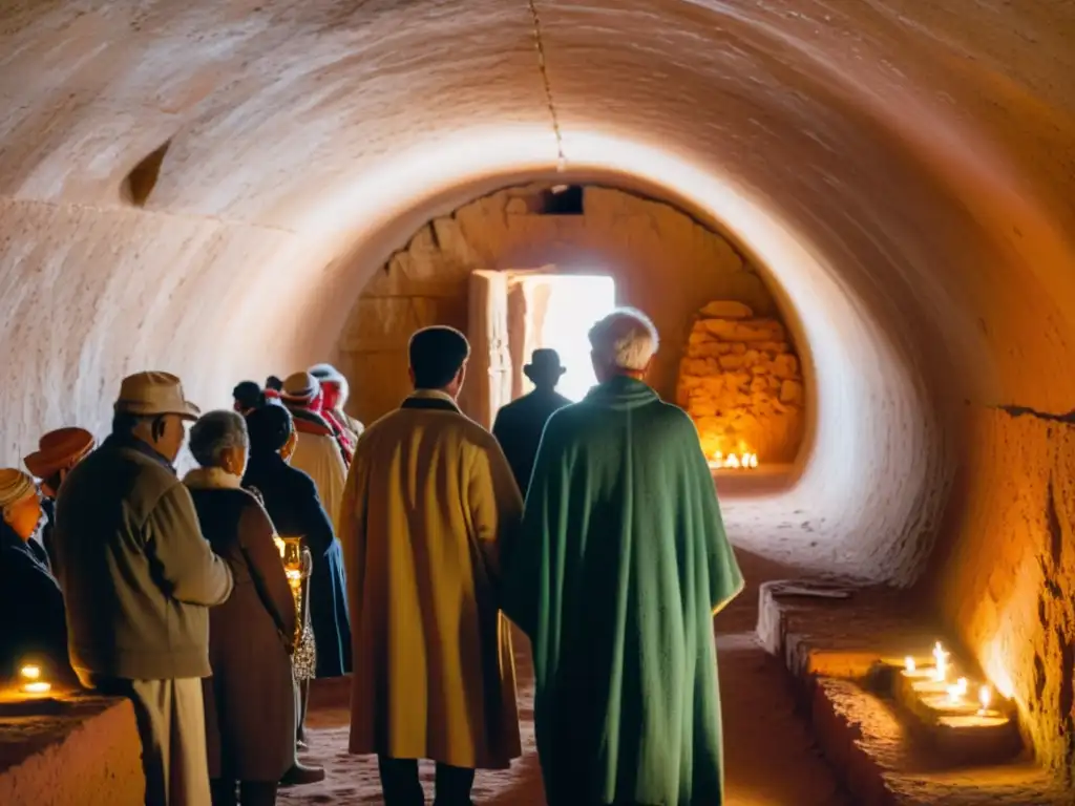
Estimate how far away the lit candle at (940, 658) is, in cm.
541.4
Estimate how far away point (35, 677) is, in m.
3.779
